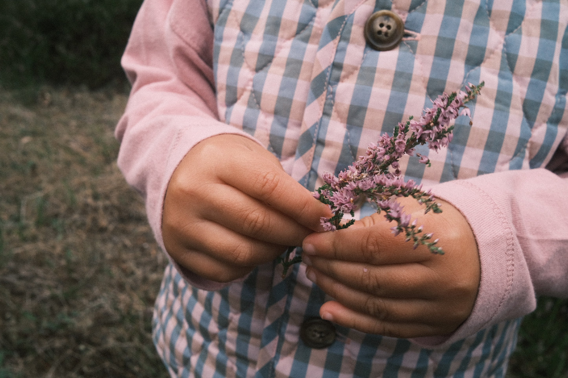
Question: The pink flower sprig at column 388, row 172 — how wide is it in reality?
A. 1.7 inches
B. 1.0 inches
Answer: A

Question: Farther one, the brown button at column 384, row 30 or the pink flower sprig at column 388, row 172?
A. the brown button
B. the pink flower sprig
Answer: A

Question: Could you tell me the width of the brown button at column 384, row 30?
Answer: 0.7 inches

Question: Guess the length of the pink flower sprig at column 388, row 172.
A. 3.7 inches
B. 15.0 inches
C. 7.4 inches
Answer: A

